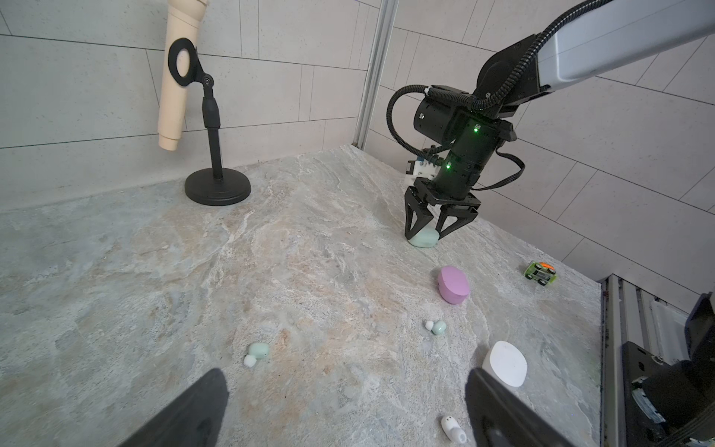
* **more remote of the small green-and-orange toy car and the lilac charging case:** the small green-and-orange toy car
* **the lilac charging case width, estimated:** 48 mm
